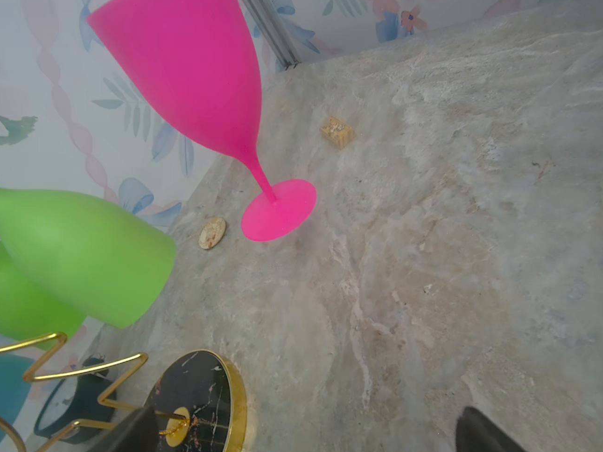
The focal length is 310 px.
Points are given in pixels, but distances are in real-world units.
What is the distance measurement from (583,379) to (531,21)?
0.39 m

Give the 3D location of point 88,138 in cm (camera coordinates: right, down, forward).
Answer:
(-36.9, -13.9, 55.7)

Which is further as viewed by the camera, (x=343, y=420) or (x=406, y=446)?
(x=343, y=420)

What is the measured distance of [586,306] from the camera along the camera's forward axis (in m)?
0.21

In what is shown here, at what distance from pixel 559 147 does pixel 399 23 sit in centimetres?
42.1

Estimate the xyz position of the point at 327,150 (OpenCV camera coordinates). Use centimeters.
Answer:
(3.9, -10.4, 48.0)

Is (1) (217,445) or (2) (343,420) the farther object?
(1) (217,445)

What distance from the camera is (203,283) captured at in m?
0.47

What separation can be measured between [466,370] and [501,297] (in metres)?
0.06

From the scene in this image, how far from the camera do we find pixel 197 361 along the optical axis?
1.183 feet

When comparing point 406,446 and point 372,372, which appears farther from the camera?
point 372,372

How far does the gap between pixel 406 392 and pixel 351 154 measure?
0.965 ft

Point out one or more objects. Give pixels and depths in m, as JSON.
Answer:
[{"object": "small dark clock", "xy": [67, 404], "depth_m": 0.410}]

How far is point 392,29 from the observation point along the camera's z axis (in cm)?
61.1

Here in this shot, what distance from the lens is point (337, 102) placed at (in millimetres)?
535

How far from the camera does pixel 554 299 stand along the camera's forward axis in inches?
8.92

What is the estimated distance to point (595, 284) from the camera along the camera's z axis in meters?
0.22

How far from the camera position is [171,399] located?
0.35 meters
